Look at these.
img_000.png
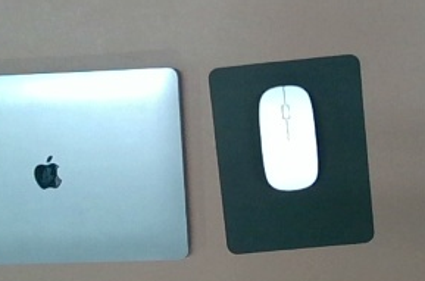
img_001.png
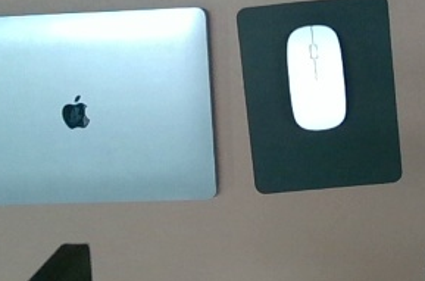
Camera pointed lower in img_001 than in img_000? yes
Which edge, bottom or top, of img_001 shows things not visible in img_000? bottom
